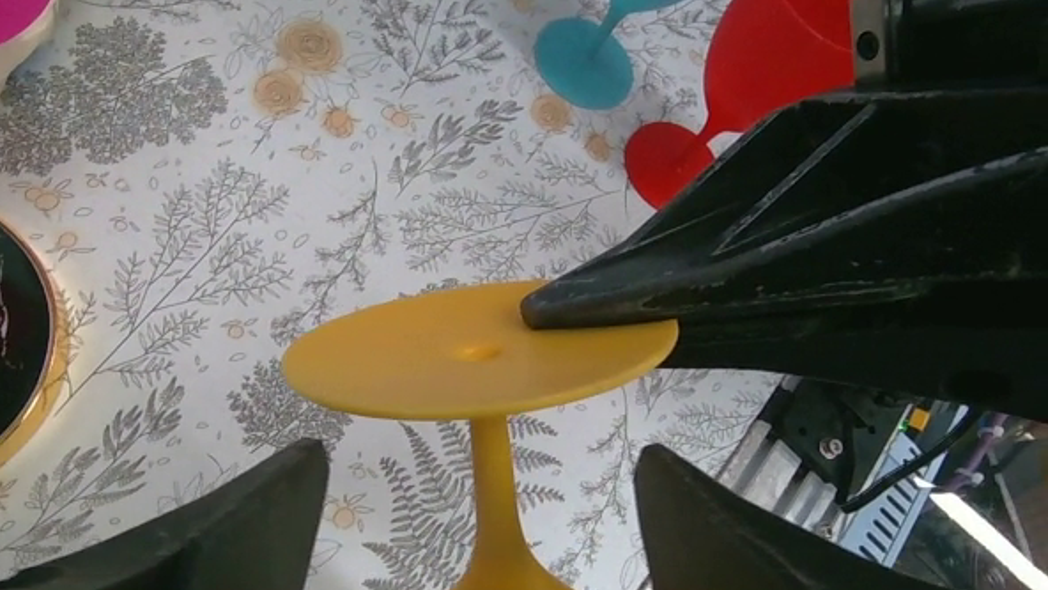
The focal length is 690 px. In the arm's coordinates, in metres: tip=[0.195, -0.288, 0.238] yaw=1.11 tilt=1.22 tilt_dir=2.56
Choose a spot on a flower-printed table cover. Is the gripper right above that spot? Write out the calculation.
Flower-printed table cover: at (266, 135)
Where the gripper would land: (471, 456)
Gap right in the picture ≈ -0.063 m
Gap up in the picture ≈ 0.228 m
Picture right, in the arm's axes = (cos(yaw), sin(yaw)) = (cos(1.11), sin(1.11)) = (0.445, 0.896)
Picture up, in the arm's axes = (-sin(yaw), cos(yaw)) = (-0.896, 0.445)
Move = gap right · picture right + gap up · picture up = -0.063 · (0.445, 0.896) + 0.228 · (-0.896, 0.445) = (-0.232, 0.045) m
Target = tip + move = (0.195, -0.288) + (-0.232, 0.045) = (-0.037, -0.243) m
Distance to move = √((-0.232)² + 0.045²) = 0.236 m
Lined up (within 0.02 m)? 0.236 ≥ 0.02, so no
